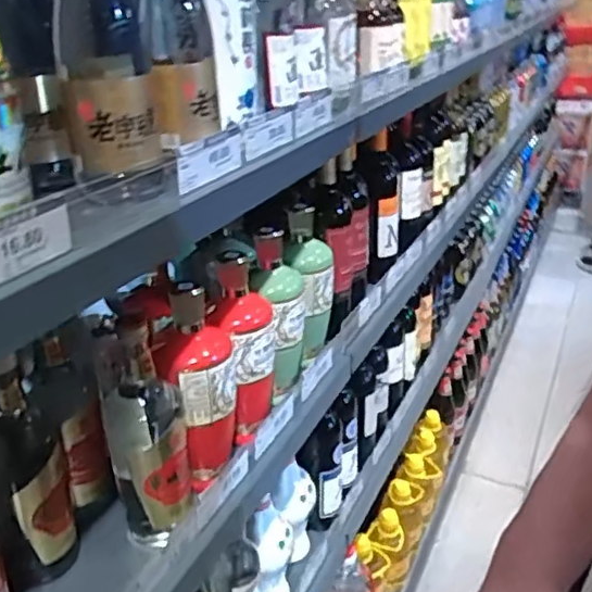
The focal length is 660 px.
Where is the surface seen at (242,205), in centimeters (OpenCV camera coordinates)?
(-4.8, -8.1, 58.9)

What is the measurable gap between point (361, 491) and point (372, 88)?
2.262ft

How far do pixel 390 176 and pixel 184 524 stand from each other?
0.682m

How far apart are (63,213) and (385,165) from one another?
74.5cm

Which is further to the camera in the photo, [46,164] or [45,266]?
[46,164]

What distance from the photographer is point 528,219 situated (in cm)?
260.2

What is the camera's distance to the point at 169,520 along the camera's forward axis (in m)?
0.647

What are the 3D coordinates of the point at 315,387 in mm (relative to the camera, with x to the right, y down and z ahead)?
(25, 119, 883)

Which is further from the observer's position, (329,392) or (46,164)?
(329,392)

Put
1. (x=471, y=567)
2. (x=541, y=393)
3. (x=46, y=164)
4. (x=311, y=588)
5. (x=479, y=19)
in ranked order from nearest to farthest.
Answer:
(x=46, y=164)
(x=311, y=588)
(x=479, y=19)
(x=471, y=567)
(x=541, y=393)

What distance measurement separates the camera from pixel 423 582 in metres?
1.531

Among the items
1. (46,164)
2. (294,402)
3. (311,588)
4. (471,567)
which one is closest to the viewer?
(46,164)

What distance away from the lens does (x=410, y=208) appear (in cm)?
121.8

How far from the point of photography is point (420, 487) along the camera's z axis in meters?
1.546

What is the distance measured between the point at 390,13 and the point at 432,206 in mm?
454

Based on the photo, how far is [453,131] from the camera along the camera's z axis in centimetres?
137.6

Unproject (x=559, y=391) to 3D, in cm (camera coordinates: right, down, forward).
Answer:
(88.8, 32.0, 230.7)

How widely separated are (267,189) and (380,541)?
996 mm

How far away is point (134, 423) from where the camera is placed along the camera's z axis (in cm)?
62.9

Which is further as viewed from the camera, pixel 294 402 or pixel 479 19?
pixel 479 19

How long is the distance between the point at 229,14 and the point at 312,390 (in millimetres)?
481

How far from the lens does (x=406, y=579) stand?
144.0cm

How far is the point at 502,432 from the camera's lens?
2.354m
